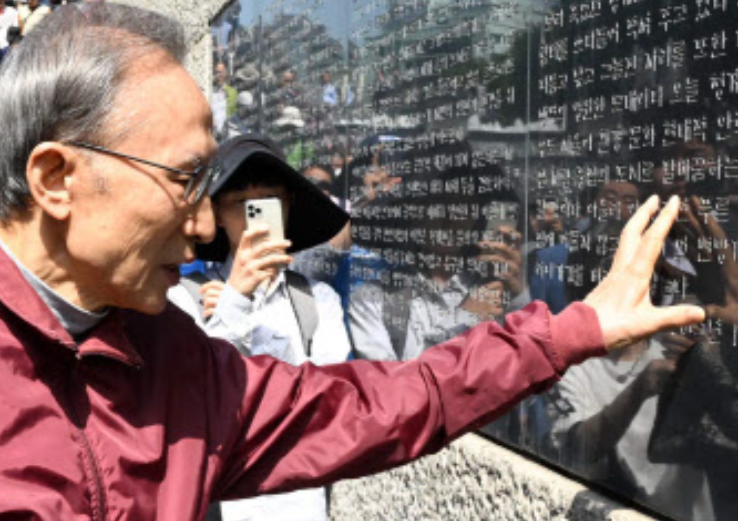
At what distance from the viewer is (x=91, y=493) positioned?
5.60ft

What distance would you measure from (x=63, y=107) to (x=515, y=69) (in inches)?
51.3

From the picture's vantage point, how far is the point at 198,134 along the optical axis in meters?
1.82

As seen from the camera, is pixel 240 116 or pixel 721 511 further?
pixel 240 116

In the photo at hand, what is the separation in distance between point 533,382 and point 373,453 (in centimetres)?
28

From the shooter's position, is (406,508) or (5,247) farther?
(406,508)

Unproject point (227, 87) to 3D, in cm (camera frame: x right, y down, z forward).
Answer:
(-75, -91, 712)

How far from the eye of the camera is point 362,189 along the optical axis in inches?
166

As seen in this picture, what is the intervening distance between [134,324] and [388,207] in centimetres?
198

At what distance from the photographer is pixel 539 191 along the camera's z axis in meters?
2.72

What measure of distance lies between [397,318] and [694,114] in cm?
180

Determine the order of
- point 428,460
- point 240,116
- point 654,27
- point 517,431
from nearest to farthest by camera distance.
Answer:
point 654,27, point 517,431, point 428,460, point 240,116

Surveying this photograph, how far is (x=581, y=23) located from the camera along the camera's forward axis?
2.56 m

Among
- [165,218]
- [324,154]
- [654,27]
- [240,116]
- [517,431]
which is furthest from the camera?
[240,116]

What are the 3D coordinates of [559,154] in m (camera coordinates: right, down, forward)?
(0.37, -0.21, 2.63)

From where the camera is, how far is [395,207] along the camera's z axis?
3.82 metres

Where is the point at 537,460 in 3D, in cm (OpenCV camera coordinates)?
(36, 43, 285)

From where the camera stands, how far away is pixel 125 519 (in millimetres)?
1732

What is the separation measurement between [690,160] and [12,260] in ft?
3.46

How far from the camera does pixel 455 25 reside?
10.7 ft

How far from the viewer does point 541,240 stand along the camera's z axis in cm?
271

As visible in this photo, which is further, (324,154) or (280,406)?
(324,154)

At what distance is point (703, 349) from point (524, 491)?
79 cm
